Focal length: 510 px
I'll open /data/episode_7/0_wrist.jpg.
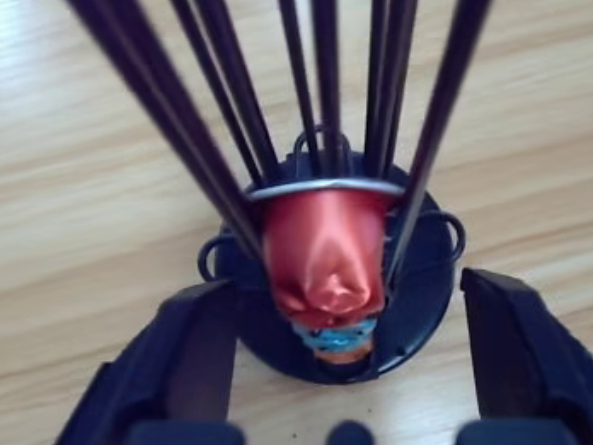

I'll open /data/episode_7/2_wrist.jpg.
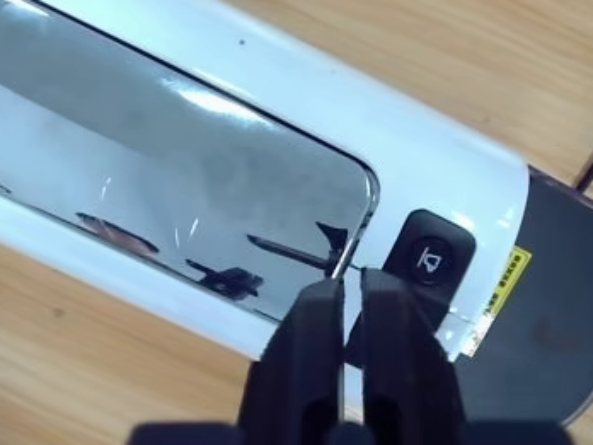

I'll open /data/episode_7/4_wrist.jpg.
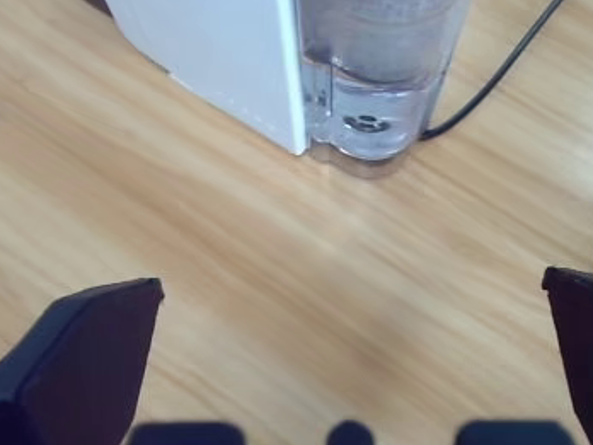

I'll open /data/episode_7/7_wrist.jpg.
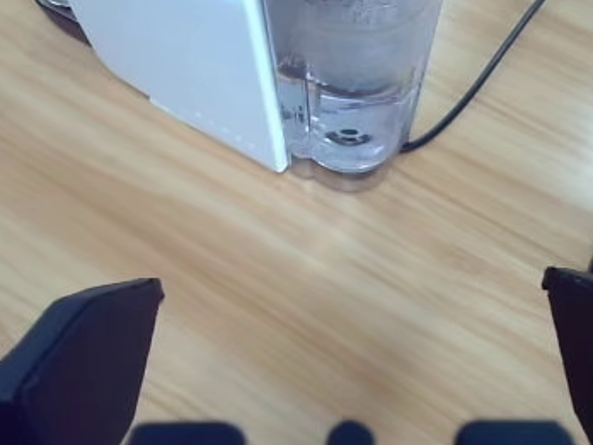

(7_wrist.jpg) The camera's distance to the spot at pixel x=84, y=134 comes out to 42.2 cm.
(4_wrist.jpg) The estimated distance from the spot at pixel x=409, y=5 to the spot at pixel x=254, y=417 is 24.4 cm.
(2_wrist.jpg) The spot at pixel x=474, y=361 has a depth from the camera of 18.2 cm.
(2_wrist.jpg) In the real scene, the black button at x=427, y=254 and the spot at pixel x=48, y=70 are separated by 10.6 cm, point to point.
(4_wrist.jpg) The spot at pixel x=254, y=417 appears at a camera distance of 31.2 cm.
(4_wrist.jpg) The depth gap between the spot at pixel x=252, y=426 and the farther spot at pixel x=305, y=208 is 6.5 cm.
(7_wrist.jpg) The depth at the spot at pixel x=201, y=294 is 35.1 cm.
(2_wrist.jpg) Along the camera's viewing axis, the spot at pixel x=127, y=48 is 14.2 cm out.
